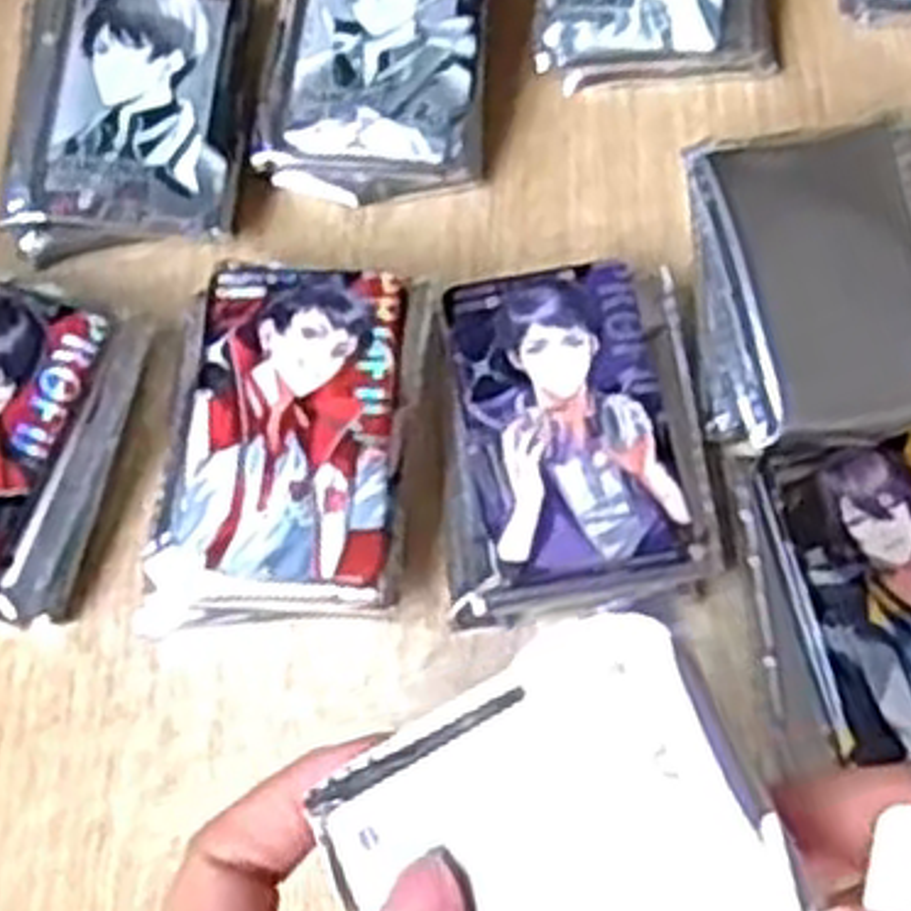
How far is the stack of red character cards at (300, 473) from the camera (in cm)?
41.8
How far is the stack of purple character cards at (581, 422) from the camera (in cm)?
42.2
